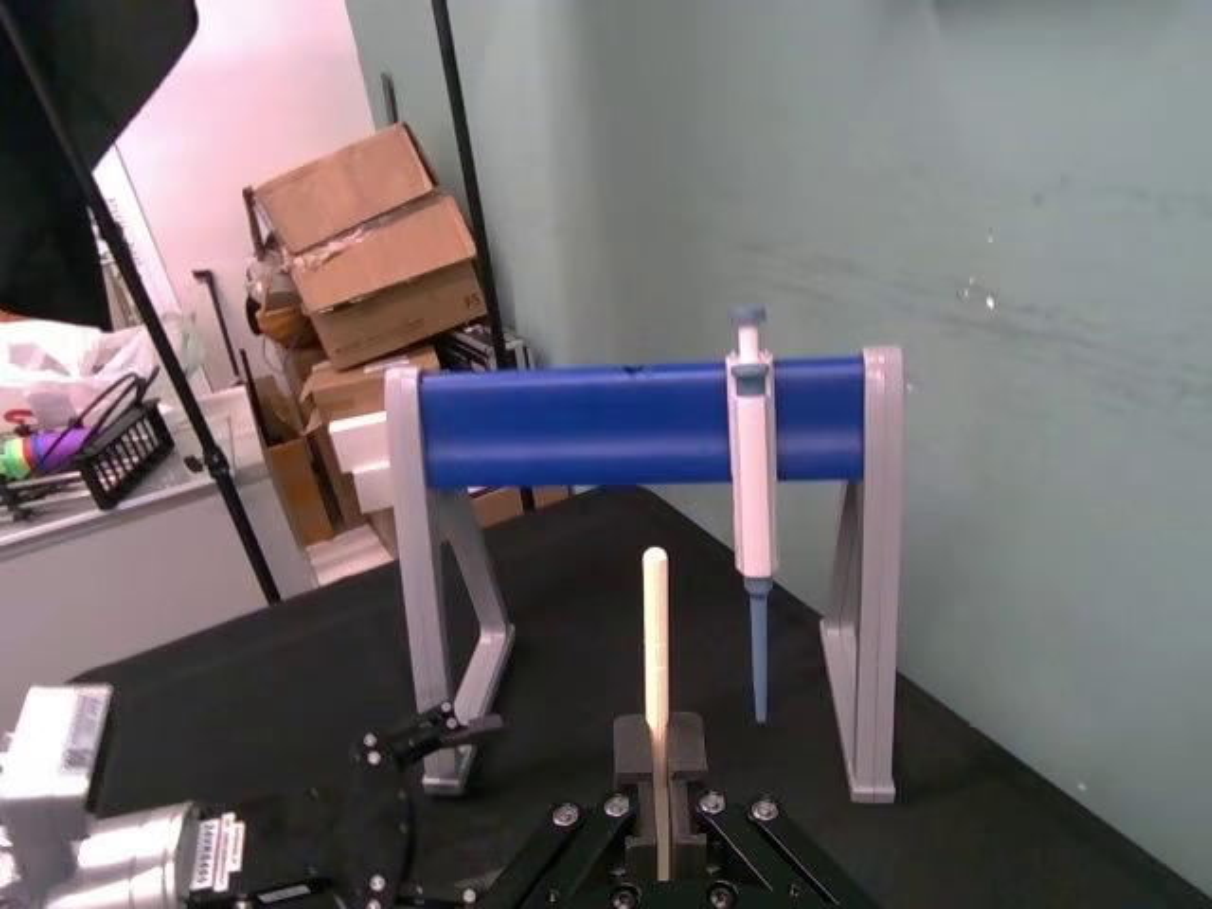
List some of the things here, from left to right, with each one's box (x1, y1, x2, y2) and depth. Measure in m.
1. white plastic bag: [0, 316, 201, 432]; 1.156 m
2. black plastic basket: [74, 400, 174, 509]; 1.112 m
3. cardboard box: [250, 377, 335, 547]; 2.039 m
4. cardboard box: [254, 125, 434, 254]; 1.580 m
5. cardboard box: [290, 191, 475, 316]; 1.625 m
6. cardboard box: [301, 347, 439, 422]; 1.652 m
7. cardboard box: [312, 263, 485, 369]; 1.701 m
8. cardboard box: [367, 487, 570, 557]; 1.732 m

